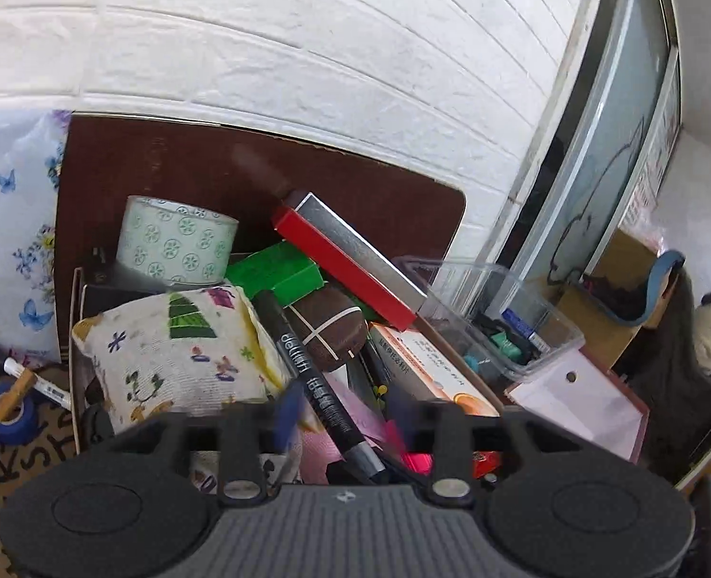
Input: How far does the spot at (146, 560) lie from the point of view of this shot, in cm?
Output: 3.5 cm.
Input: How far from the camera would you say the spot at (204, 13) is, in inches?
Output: 8.4 in.
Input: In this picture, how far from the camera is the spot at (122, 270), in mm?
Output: 194 mm.
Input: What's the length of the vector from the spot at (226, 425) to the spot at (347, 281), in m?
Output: 0.191 m.
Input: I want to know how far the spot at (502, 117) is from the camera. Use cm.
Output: 50.6 cm.
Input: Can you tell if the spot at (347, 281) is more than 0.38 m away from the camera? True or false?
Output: False.
